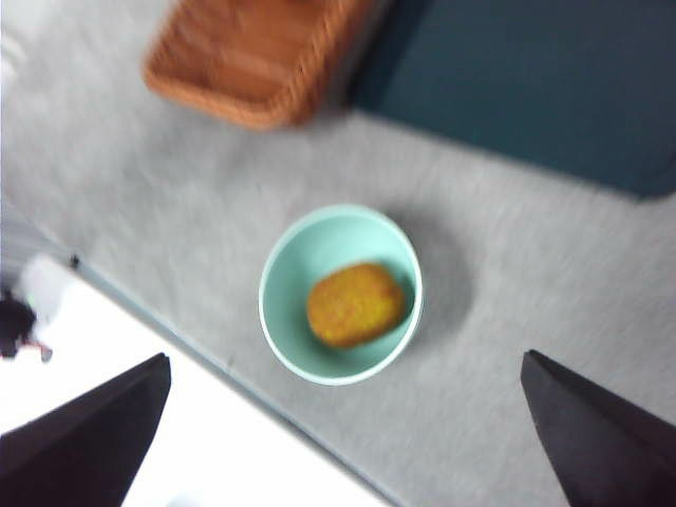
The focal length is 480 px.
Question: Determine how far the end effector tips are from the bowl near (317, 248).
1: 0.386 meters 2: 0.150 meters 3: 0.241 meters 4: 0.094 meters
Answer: 3: 0.241 meters

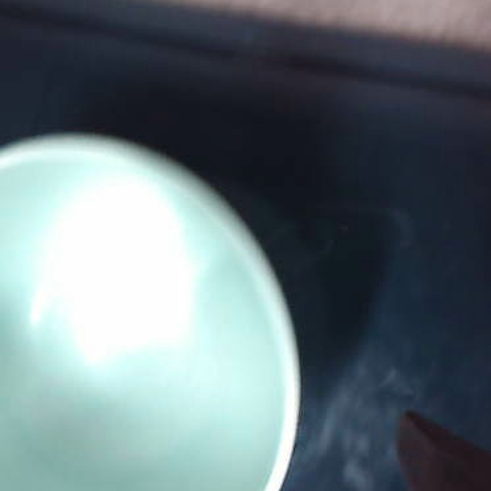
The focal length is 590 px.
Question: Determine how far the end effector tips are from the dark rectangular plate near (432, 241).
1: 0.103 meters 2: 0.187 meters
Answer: 1: 0.103 meters

